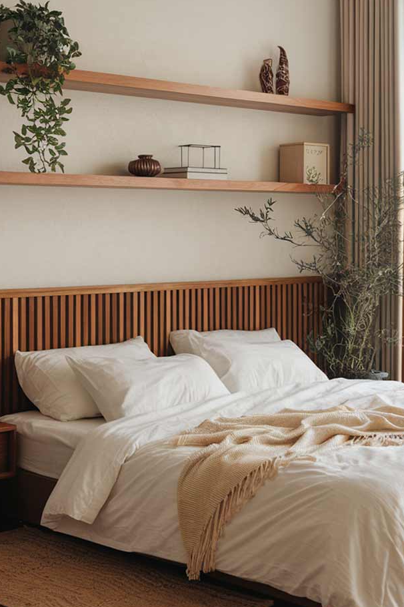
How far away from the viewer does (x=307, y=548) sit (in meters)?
2.86

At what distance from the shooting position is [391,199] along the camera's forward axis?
17.6 ft

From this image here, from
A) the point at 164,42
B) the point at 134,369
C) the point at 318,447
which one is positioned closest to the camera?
the point at 318,447

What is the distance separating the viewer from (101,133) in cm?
462

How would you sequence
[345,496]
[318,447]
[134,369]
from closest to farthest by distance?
[345,496] → [318,447] → [134,369]

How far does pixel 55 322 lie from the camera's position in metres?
4.46

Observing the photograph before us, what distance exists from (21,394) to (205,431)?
1089 millimetres

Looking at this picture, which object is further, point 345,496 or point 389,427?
point 389,427

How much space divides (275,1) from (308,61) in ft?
1.37

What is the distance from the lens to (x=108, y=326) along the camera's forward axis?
15.2ft

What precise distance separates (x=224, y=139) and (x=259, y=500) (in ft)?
8.57

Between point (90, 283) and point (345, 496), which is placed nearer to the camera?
point (345, 496)

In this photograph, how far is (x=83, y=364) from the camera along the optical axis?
4113 millimetres

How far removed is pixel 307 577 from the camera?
2.85 metres

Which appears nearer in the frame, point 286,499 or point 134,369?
point 286,499

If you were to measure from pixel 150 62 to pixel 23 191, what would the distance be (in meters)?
0.97

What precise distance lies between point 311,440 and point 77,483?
0.86 m

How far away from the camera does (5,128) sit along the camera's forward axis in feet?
14.1

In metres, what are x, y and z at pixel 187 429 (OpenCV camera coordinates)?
(-0.06, 0.48, 3.72)

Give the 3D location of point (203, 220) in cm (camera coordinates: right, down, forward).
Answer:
(1, -44, 510)

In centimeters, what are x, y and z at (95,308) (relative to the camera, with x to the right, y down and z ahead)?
(-50, 2, 459)

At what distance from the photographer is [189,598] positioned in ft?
10.7

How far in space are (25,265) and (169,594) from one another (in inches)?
68.3
